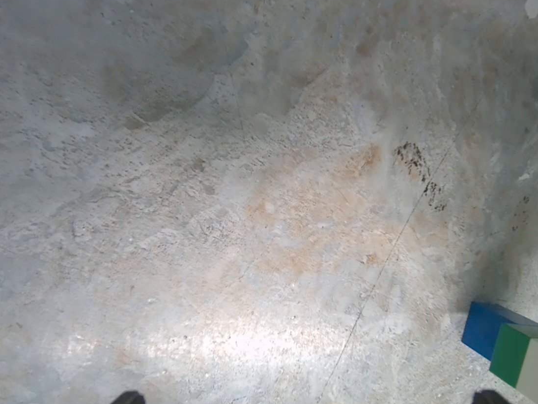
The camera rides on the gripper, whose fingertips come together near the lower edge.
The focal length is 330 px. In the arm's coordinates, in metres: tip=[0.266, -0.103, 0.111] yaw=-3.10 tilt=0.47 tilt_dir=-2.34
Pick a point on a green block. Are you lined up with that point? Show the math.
Green block: at (515, 335)
Where the gripper would land: (246, 280)
Offset right in the picture ≈ 0.161 m
Offset up in the picture ≈ -0.038 m
Picture right, in the arm's axes = (cos(yaw), sin(yaw)) = (cos(-3.10), sin(-3.10)) = (-0.999, -0.042)
Picture up, in the arm's axes = (-sin(yaw), cos(yaw)) = (0.042, -0.999)
Move = offset right × picture right + offset up × picture up = 0.161 × (-0.999, -0.042) + (-0.038) × (0.042, -0.999) = (-0.162, 0.031) m
New position = tip + move = (0.266, -0.103) + (-0.162, 0.031) = (0.104, -0.072) m
Distance to move = √((-0.162)² + 0.031²) = 0.165 m
Lined up (within 0.02 m)? 0.165 ≥ 0.02, so no
